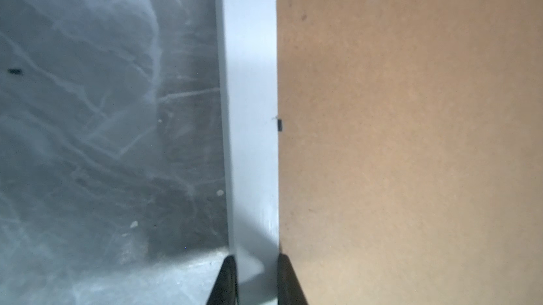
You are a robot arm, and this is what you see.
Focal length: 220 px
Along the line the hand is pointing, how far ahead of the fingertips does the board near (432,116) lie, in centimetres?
3.2 centimetres
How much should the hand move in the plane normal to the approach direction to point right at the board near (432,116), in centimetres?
Right: 8.1 centimetres, then up: 5.4 centimetres
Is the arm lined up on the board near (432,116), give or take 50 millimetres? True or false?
False
